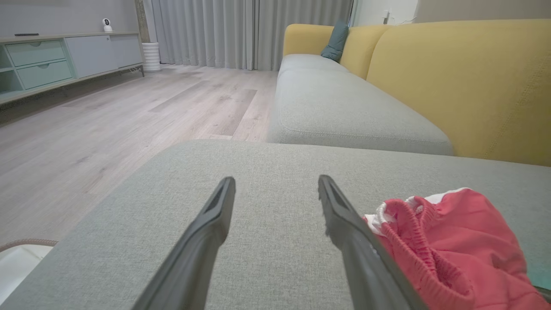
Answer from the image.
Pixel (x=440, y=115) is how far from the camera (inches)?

29 in

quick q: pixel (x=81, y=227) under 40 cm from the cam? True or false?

true

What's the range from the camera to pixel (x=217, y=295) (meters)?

0.18 m

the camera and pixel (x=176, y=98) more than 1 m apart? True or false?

true

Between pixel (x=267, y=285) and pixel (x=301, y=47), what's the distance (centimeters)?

281 cm

